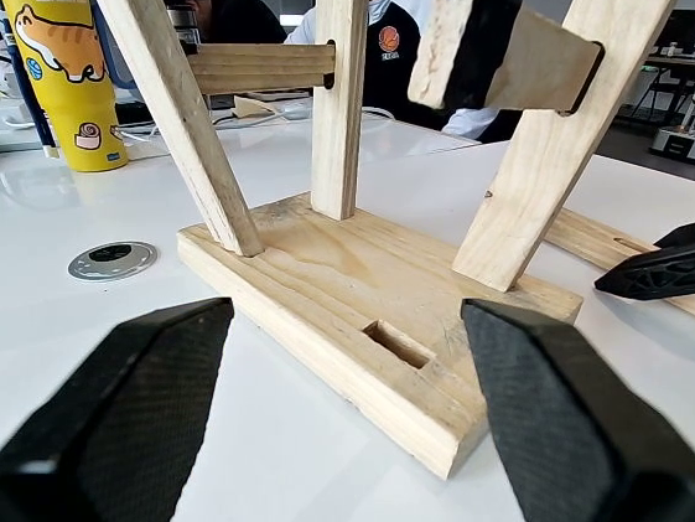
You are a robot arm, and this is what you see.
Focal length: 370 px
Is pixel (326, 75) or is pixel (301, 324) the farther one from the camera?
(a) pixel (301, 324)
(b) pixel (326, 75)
b
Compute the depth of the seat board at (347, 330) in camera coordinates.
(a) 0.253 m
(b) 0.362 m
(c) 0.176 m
c
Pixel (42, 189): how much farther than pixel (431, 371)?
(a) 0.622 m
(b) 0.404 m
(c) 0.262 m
c
